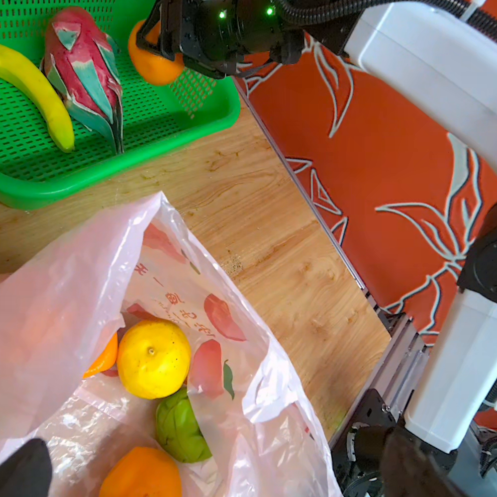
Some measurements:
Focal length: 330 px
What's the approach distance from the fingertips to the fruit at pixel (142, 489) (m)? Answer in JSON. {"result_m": 0.118}
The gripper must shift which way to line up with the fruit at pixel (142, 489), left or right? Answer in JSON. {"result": "left"}
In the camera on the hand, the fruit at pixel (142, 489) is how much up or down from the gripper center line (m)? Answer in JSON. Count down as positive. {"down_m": 0.211}
